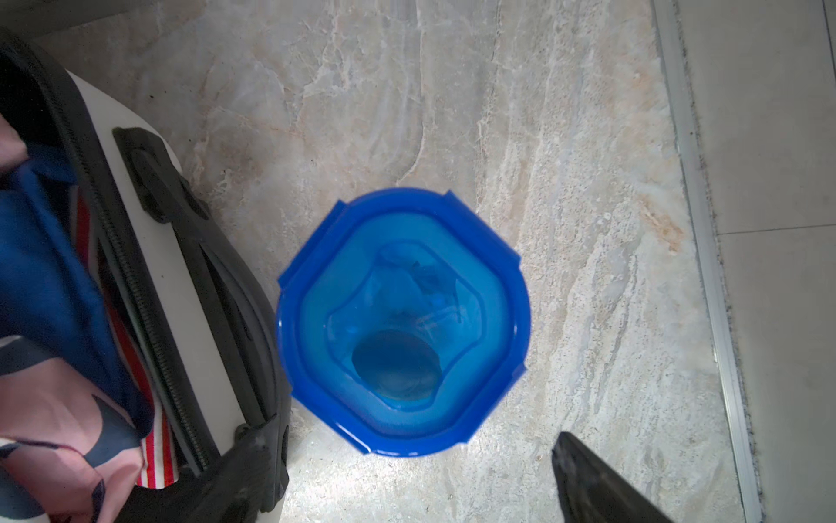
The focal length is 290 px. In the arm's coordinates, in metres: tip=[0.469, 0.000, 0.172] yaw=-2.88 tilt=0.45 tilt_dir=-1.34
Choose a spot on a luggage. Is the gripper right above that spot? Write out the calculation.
Luggage: pixel (149, 253)
Going straight down, the gripper lands at: (399, 434)
Gap right in the picture ≈ -0.128 m
Gap up in the picture ≈ 0.063 m
Picture right, in the arm's axes = (cos(yaw), sin(yaw)) = (cos(-2.88), sin(-2.88)) = (-0.966, -0.259)
Picture up, in the arm's axes = (-sin(yaw), cos(yaw)) = (0.259, -0.966)
Move = gap right × picture right + gap up × picture up = -0.128 × (-0.966, -0.259) + 0.063 × (0.259, -0.966) = (0.140, -0.028) m
Target = tip + move = (0.469, 0.000) + (0.140, -0.028) = (0.609, -0.028) m
Distance to move = √(0.140² + (-0.028)²) = 0.143 m
Lined up (within 0.02 m)? 0.143 ≥ 0.02, so no
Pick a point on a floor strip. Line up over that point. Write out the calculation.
Floor strip: pixel (706, 271)
Going straight down, the gripper lands at: (399, 434)
Gap right in the picture ≈ 0.273 m
Gap up in the picture ≈ 0.055 m
Picture right, in the arm's axes = (cos(yaw), sin(yaw)) = (cos(-2.88), sin(-2.88)) = (-0.966, -0.259)
Picture up, in the arm's axes = (-sin(yaw), cos(yaw)) = (0.259, -0.966)
Move = gap right × picture right + gap up × picture up = 0.273 × (-0.966, -0.259) + 0.055 × (0.259, -0.966) = (-0.249, -0.124) m
Target = tip + move = (0.469, 0.000) + (-0.249, -0.124) = (0.220, -0.124) m
Distance to move = √((-0.249)² + (-0.124)²) = 0.278 m
Already lined up (within 0.02 m)? 0.278 ≥ 0.02, so no
